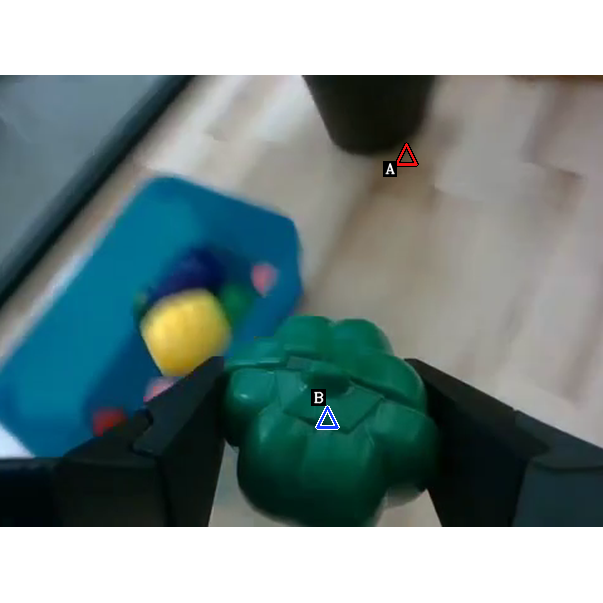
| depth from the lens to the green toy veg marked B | 3.1in |
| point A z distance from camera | 13.4in |
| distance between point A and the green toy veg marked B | 12.1in |
